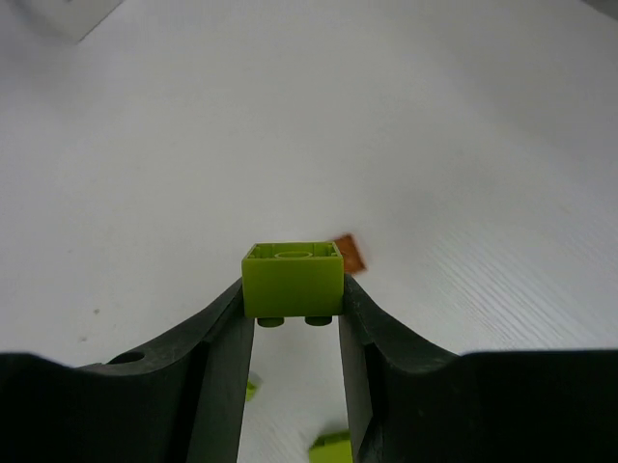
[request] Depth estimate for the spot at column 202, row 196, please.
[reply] 0.35 m
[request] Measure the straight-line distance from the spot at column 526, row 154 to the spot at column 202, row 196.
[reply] 0.28 m
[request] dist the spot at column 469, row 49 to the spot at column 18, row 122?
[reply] 0.48 m
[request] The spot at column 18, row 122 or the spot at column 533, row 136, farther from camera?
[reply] the spot at column 18, row 122
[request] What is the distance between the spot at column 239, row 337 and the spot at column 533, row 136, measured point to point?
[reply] 0.29 m
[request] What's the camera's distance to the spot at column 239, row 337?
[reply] 0.11 m
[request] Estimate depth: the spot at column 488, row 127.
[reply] 0.31 m
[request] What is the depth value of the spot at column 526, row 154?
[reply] 0.30 m
